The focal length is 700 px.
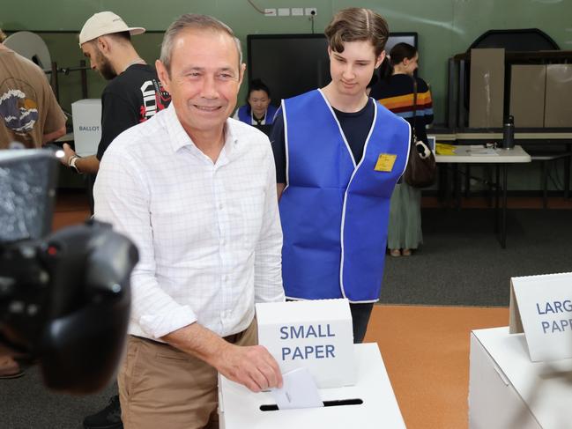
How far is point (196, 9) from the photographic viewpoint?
7.42 m

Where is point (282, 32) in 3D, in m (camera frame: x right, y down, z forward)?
(-0.04, -1.91, 7.36)

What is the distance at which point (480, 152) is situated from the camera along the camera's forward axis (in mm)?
5461

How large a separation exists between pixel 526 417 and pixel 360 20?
5.29 feet

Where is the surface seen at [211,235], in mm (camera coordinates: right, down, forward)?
(-155, 44, 1453)

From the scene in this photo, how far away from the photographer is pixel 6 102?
9.36 feet

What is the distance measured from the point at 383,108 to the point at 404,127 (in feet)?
0.27

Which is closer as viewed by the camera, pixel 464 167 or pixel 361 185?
pixel 361 185

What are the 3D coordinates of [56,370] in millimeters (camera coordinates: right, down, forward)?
(-120, 82, 369)

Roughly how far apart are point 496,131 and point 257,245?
549 cm

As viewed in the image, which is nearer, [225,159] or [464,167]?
[225,159]

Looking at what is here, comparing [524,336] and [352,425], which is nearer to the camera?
[352,425]

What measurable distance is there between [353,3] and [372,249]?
578cm

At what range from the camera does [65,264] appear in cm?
36

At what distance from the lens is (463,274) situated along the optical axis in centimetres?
473

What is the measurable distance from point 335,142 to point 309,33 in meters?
5.52

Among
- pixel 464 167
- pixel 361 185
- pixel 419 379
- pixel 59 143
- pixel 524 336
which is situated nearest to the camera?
pixel 524 336

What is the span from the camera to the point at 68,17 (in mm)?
7441

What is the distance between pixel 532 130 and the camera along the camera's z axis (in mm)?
6656

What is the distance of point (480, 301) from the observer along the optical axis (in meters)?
4.18

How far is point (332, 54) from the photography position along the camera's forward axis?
1.96 meters

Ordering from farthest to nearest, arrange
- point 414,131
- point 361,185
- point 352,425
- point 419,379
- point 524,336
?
1. point 414,131
2. point 419,379
3. point 361,185
4. point 524,336
5. point 352,425

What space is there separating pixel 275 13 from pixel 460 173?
2.54 metres
